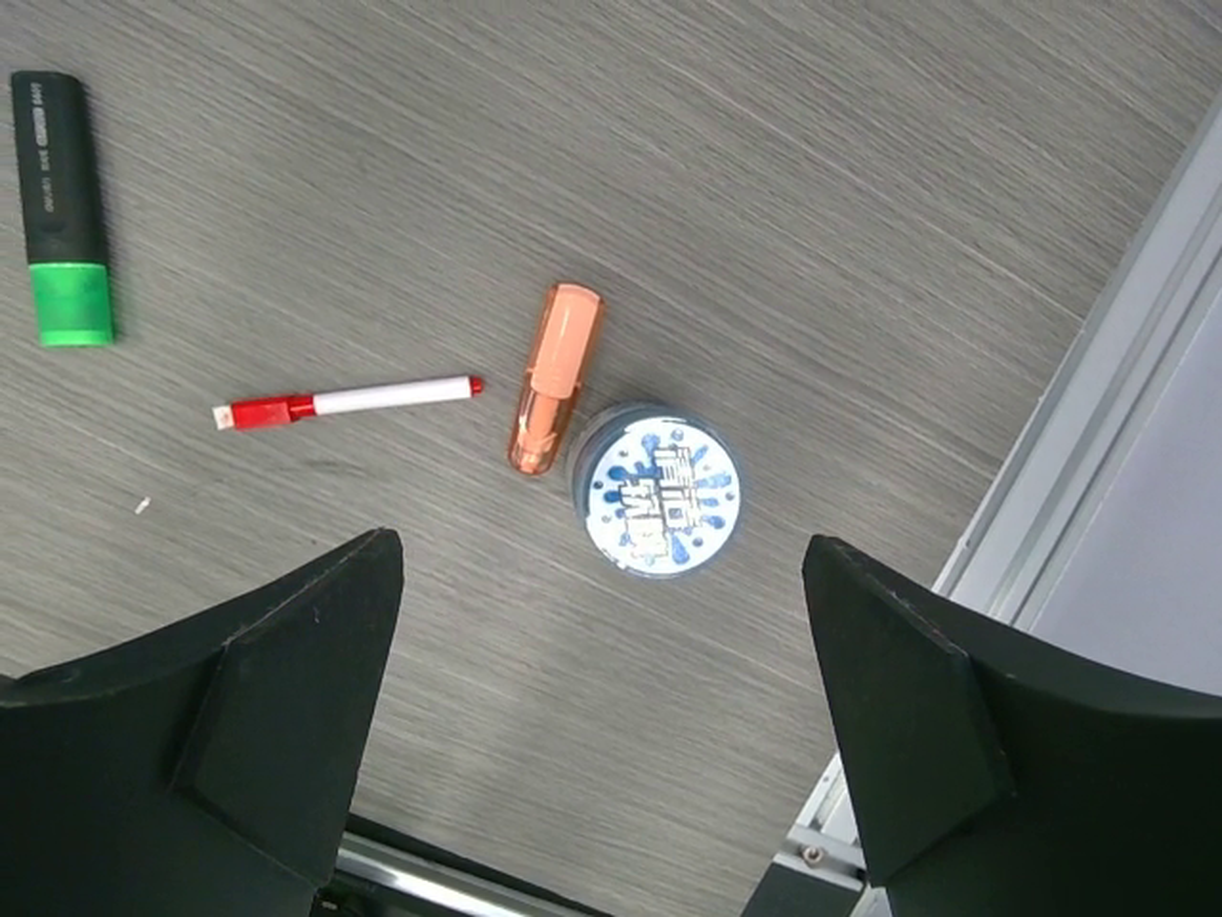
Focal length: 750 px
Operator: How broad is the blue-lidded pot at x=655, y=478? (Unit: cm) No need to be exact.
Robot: about 6 centimetres
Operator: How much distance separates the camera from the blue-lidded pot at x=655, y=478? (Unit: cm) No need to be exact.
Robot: about 28 centimetres
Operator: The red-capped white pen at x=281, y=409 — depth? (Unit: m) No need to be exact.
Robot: about 0.31 metres
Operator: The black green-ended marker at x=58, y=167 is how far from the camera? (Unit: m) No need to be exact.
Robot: about 0.29 metres
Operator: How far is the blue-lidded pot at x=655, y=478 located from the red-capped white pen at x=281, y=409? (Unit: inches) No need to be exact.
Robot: about 6 inches
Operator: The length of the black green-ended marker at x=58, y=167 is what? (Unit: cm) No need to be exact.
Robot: about 10 centimetres
